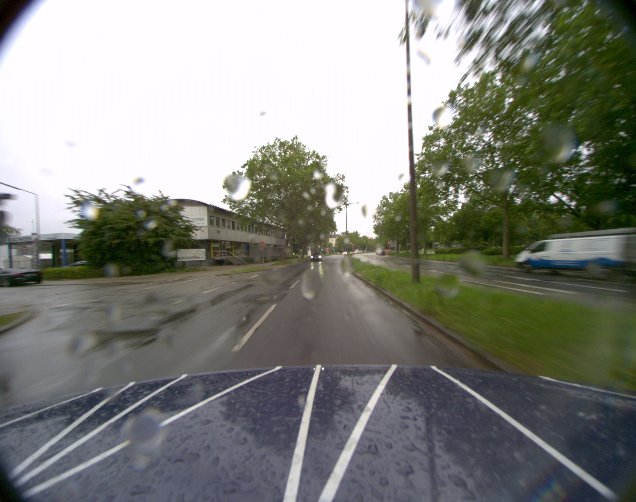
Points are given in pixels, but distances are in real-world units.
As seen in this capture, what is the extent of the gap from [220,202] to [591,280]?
30.6 m

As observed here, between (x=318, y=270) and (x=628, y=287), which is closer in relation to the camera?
(x=628, y=287)

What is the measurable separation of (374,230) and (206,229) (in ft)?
165

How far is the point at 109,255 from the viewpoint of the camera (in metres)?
19.5

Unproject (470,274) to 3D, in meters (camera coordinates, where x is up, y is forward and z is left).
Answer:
(-1.27, 13.73, -9.33)

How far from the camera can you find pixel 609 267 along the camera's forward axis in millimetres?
9457

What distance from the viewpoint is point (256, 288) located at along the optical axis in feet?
35.5

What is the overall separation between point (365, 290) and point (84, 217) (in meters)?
26.0

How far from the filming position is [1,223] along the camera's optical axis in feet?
23.6

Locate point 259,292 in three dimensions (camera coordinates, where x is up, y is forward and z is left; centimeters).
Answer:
(-166, 965, 256)

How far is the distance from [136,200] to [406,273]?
2451 centimetres

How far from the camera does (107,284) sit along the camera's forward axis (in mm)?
15858

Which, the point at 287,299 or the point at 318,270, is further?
the point at 318,270

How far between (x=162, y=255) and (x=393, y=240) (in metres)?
67.0

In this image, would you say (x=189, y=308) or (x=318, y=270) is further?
(x=318, y=270)

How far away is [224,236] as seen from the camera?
115 ft

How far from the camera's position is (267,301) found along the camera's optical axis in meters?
7.77

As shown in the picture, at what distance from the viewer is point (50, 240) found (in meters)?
29.0

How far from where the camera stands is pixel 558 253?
11585mm

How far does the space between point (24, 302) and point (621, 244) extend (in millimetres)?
24571

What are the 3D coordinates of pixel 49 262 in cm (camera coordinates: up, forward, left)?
(-143, 3679, 4438)

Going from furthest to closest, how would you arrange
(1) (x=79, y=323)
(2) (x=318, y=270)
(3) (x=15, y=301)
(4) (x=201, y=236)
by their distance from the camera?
1. (4) (x=201, y=236)
2. (2) (x=318, y=270)
3. (3) (x=15, y=301)
4. (1) (x=79, y=323)

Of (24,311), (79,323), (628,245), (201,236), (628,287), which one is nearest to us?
(79,323)
